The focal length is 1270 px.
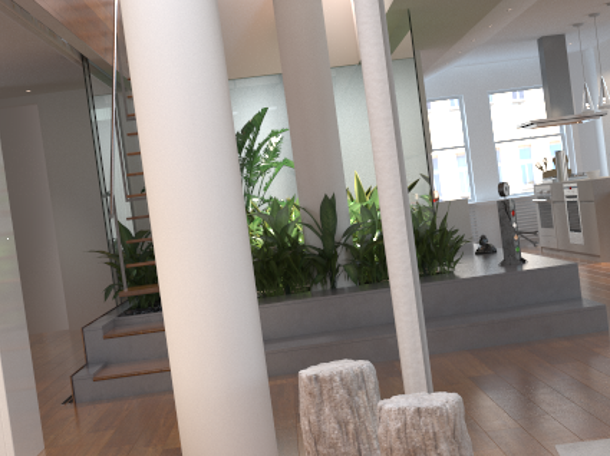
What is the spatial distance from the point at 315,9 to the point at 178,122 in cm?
441

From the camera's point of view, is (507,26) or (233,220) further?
(507,26)

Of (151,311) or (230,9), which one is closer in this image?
(151,311)

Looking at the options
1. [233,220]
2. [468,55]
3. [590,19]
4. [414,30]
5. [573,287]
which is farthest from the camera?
[468,55]

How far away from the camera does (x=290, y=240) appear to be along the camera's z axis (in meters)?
8.54

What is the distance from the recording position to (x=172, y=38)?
4.27 meters

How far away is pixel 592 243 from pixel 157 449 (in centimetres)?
820

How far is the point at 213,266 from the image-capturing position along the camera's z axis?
4.29m

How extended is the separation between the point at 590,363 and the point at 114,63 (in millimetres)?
5207

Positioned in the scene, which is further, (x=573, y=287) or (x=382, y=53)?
(x=573, y=287)

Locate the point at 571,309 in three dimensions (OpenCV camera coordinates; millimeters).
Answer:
(1552, 471, 7314)

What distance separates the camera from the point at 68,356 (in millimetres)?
10117

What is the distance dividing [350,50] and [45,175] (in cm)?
330

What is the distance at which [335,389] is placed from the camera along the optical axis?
4.04 meters

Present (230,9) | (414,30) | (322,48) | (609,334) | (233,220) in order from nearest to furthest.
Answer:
(233,220)
(609,334)
(322,48)
(414,30)
(230,9)

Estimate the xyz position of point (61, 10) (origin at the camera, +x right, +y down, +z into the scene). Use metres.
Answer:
(-1.53, -1.37, 8.18)

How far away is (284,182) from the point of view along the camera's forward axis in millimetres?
12850

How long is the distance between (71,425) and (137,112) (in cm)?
258

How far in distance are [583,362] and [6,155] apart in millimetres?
8094

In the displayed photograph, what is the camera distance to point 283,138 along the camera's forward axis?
1284cm

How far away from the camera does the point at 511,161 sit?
1743cm

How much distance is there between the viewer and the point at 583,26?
1416 cm

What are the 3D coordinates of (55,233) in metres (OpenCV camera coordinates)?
(-2.50, 0.05, 12.94)
